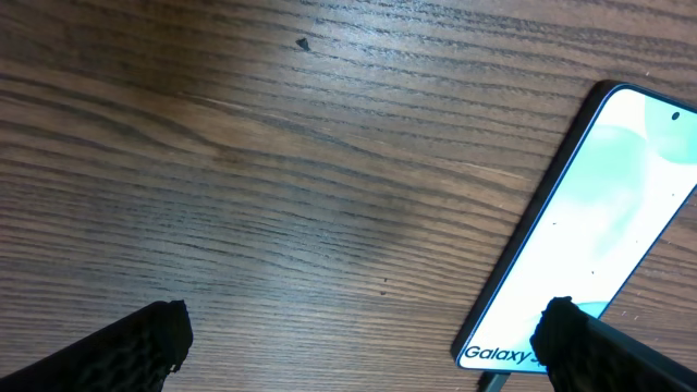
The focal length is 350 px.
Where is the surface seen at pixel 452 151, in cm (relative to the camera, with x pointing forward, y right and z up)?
(14.2, 4.1, 1.8)

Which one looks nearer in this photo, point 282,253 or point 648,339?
point 282,253

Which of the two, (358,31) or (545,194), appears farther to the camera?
(545,194)

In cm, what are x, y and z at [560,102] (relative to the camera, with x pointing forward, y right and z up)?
(14.1, 8.5, 3.8)

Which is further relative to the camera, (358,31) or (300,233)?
(300,233)

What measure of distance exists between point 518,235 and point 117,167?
16.7cm

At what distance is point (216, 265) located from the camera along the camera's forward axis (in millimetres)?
145

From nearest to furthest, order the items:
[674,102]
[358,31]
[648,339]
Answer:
[358,31], [674,102], [648,339]

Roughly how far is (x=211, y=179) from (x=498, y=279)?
0.138 metres

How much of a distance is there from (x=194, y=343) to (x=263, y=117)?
110mm

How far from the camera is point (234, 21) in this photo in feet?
0.354

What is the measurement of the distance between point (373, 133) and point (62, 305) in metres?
0.141

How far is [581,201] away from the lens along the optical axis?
0.156 metres

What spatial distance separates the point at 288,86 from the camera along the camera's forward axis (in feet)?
0.392

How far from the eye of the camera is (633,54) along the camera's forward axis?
0.138 m

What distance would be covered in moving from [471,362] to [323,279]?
0.101 m

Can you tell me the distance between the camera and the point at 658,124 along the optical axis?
144 mm

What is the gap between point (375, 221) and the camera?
0.150 meters

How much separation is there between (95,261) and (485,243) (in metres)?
0.164

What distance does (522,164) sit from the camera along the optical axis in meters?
0.151

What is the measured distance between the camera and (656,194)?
6.34 inches

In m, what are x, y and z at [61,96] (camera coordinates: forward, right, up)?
(0.108, -0.089, 0.031)

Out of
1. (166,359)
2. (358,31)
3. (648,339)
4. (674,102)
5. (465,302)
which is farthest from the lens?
(648,339)
